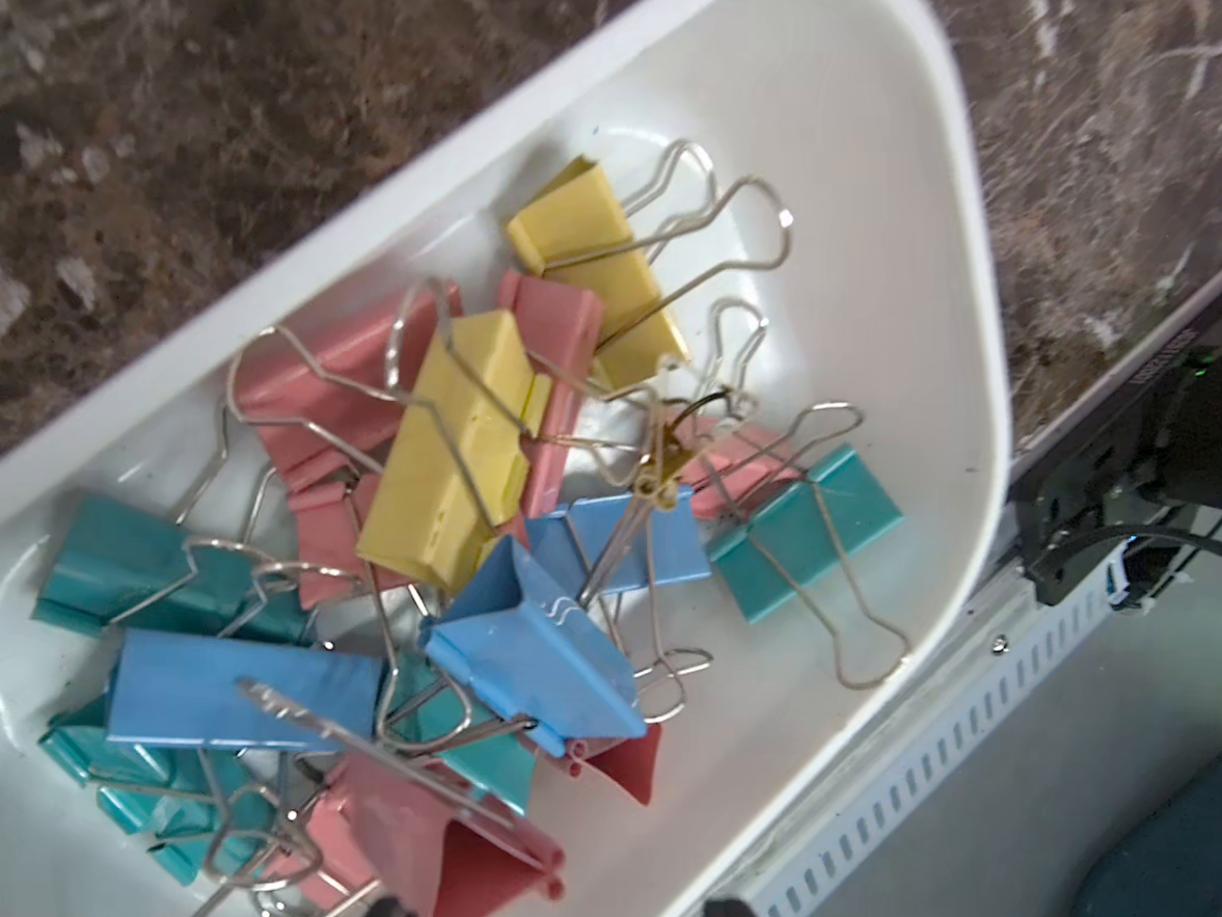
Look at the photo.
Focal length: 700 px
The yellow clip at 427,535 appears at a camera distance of 13 centimetres.
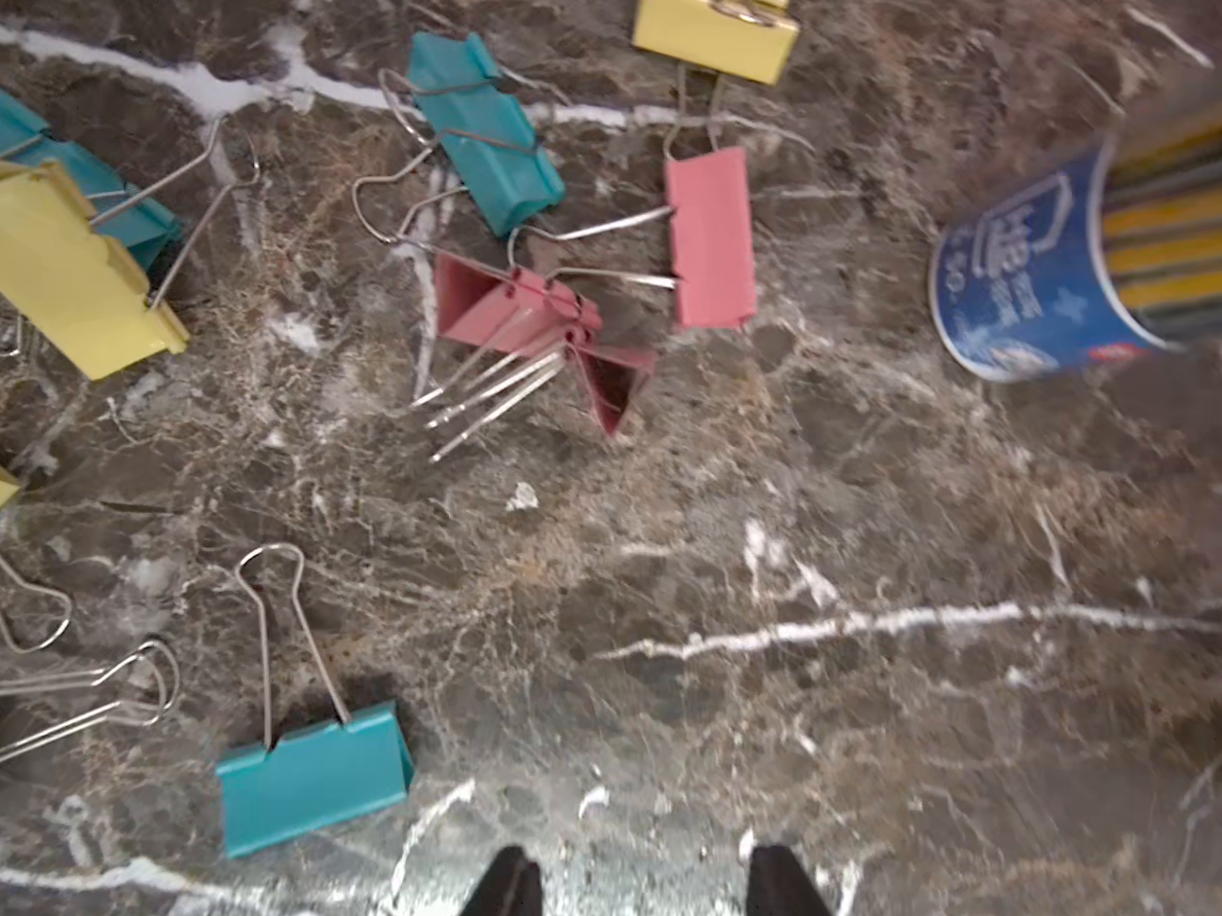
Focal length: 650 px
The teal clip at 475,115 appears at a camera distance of 20 centimetres.
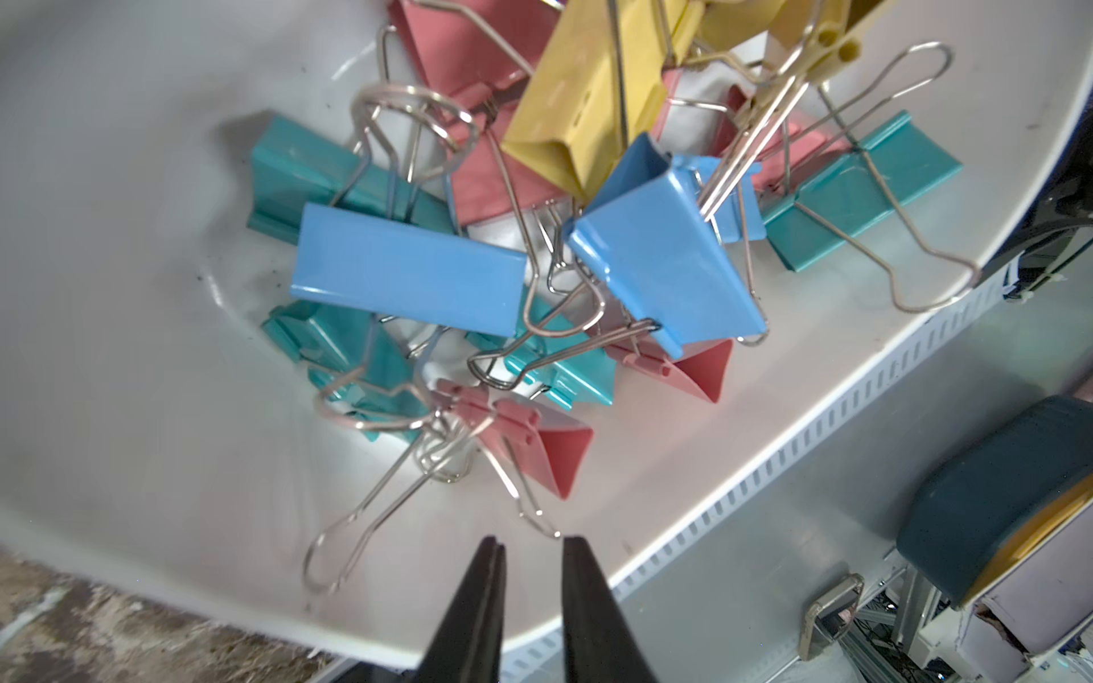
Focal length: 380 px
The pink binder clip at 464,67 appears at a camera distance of 9 centimetres.
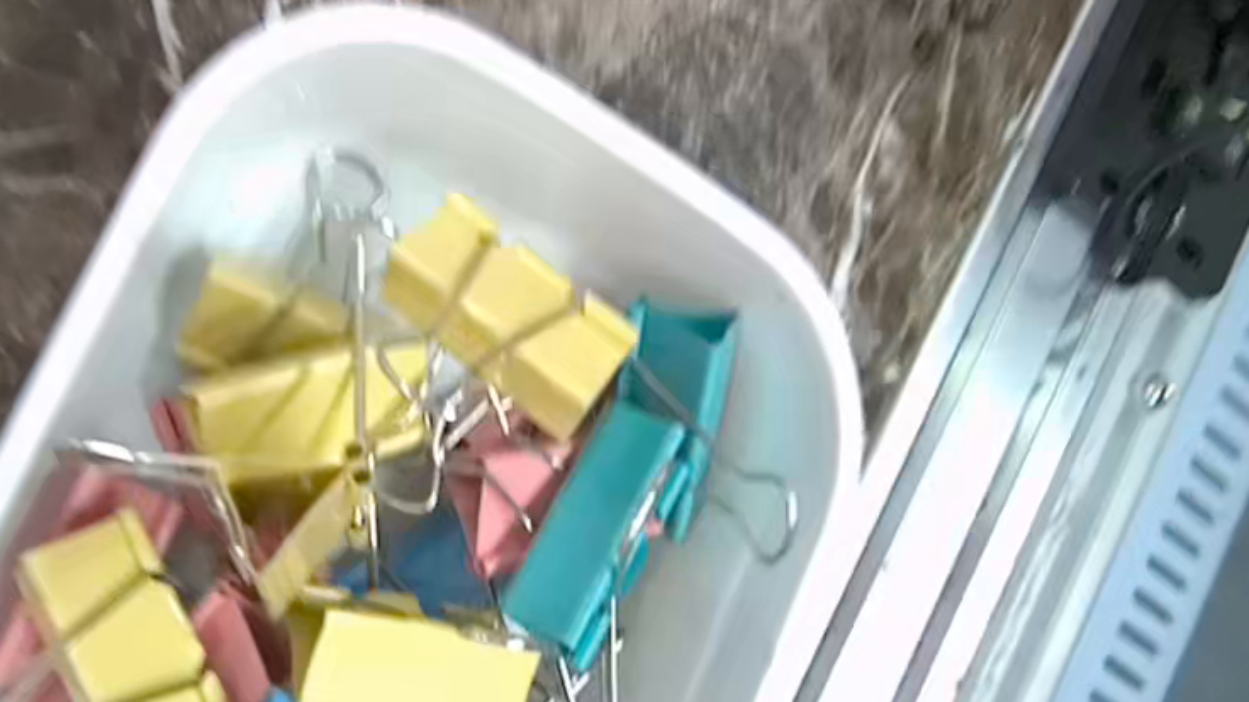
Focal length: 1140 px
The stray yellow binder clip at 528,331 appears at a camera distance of 23 centimetres.
